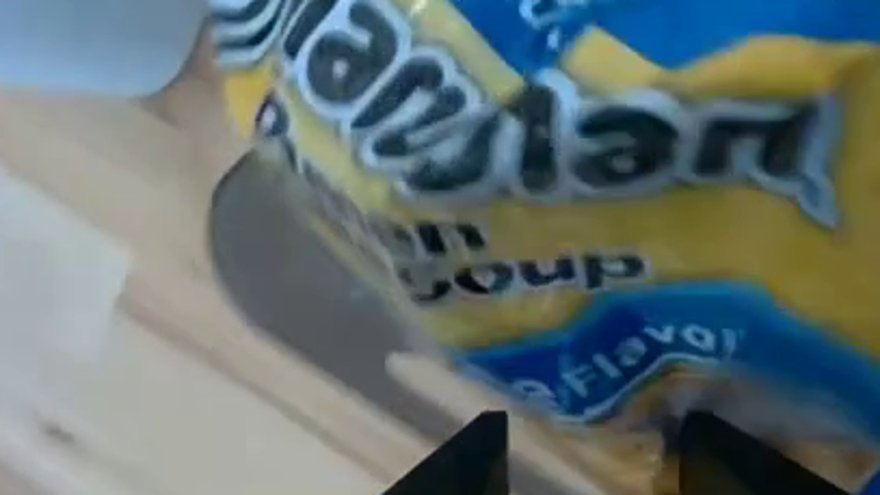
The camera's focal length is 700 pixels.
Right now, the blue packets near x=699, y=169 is 52 mm from the gripper tips.
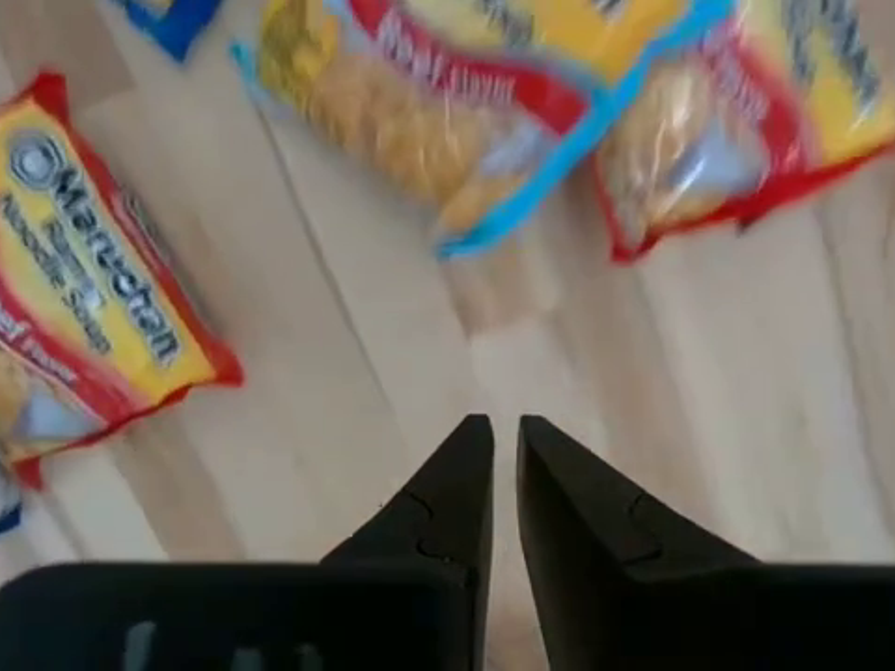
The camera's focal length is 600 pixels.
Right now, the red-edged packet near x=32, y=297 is 215 mm from the gripper tips.
